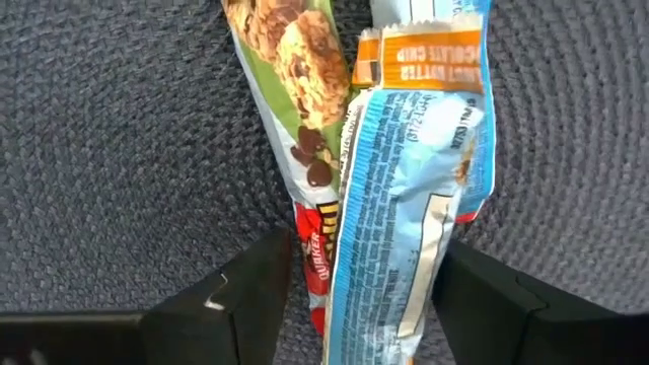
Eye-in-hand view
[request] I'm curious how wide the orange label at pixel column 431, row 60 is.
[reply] 1.3 cm.
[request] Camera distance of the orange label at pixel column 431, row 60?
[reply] 7.5 cm.
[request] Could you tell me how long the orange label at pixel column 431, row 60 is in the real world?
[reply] 2.2 cm.
